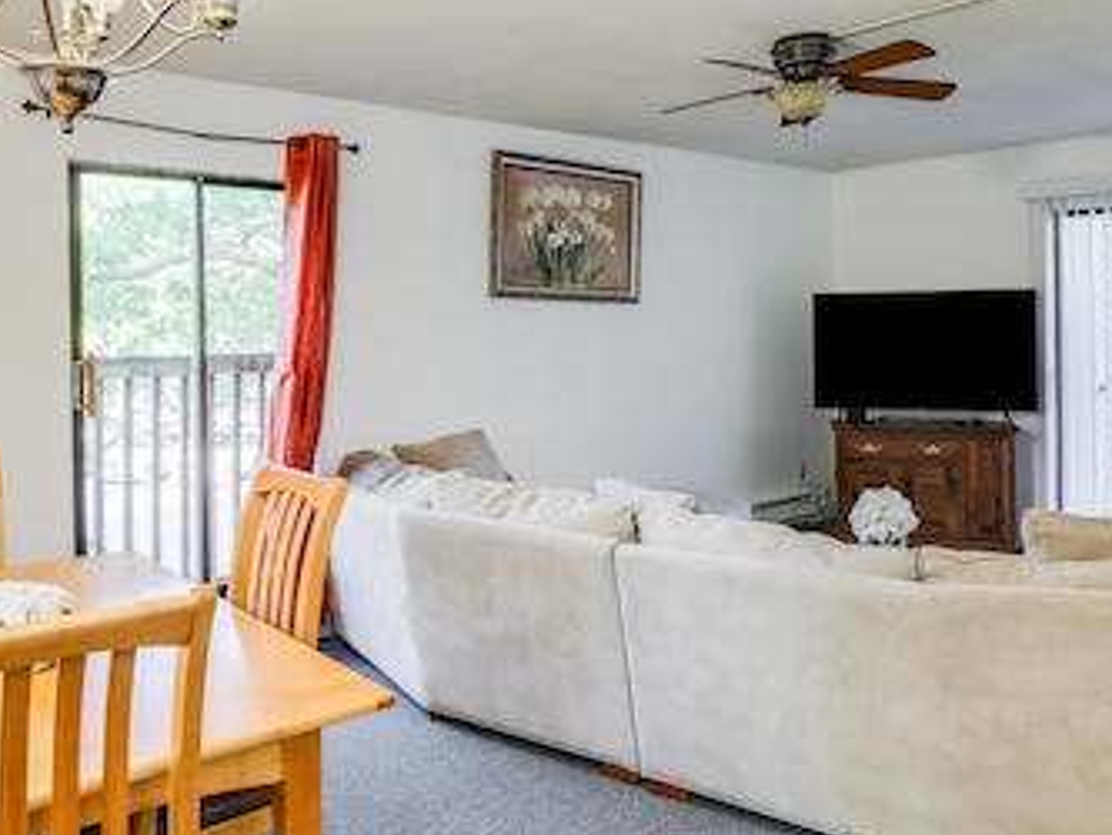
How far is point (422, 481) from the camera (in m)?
3.580
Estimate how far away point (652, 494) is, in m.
2.980
